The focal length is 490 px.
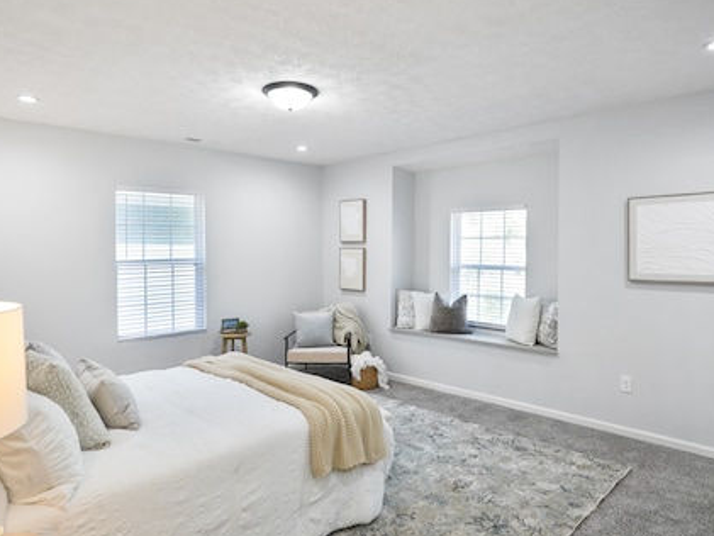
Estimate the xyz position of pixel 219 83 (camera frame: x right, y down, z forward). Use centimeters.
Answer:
(-92, -124, 322)

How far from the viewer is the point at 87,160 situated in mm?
4502

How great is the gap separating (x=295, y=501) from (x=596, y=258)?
3.06 metres

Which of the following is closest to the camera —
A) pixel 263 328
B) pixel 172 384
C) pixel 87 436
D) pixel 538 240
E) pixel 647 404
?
pixel 87 436

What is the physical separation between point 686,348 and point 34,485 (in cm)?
404

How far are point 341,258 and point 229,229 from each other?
1.44 meters

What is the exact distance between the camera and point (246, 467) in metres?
2.30

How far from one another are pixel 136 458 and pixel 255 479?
0.53 metres

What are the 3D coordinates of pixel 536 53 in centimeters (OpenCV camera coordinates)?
(103, -124, 276)

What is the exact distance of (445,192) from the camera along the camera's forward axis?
5698mm

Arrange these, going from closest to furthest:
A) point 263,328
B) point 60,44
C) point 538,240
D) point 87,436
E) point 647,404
point 87,436, point 60,44, point 647,404, point 538,240, point 263,328

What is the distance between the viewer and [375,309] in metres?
5.87

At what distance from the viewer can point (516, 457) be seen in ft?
11.7

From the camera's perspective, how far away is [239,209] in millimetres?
5621

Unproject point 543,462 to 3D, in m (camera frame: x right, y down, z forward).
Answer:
(1.30, 1.35, 3.49)

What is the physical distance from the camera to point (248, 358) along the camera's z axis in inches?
146

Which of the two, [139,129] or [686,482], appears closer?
[686,482]

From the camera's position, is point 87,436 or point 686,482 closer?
point 87,436

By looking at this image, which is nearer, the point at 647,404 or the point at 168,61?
the point at 168,61

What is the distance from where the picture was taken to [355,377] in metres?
5.33

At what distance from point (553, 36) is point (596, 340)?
2.59m

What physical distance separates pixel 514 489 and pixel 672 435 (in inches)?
60.6

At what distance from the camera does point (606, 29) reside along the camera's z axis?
2.45m
